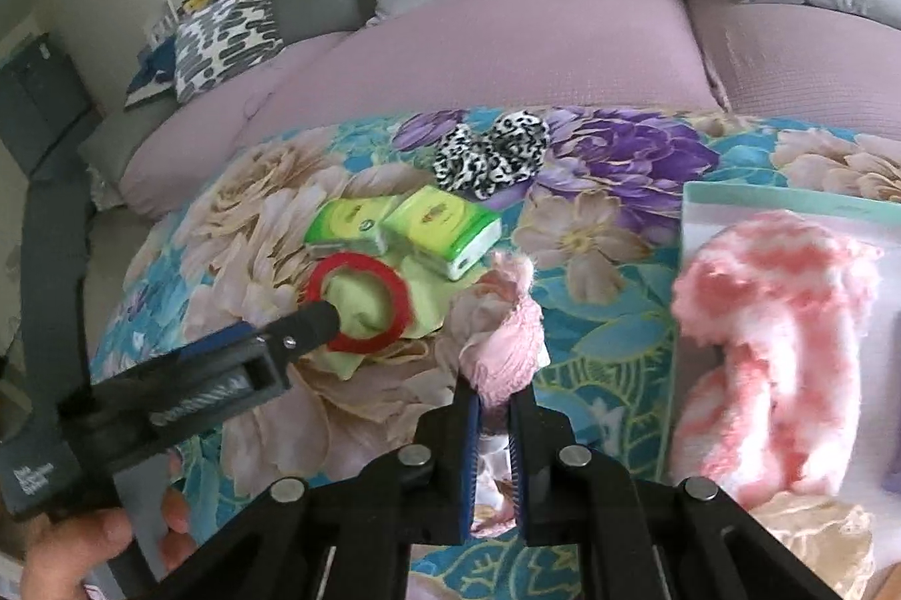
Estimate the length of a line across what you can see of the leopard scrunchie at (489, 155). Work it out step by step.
Actual span ≈ 8.3 cm
Edge pixels: (433, 171), (549, 144)
Span in the image = sqrt((549 - 433)^2 + (171 - 144)^2) = 119 px
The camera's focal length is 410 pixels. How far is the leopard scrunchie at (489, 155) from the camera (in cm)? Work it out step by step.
Distance from the camera = focal length * actual span / span in the image = 410 * 8.3 / 119 = 28.6 cm
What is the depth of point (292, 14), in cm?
93.9
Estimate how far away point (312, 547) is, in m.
0.060
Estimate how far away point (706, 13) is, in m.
0.512
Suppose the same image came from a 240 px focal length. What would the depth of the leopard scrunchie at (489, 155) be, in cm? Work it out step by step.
Distance from the camera = focal length * actual span / span in the image = 240 * 8.3 / 119 = 16.7 cm
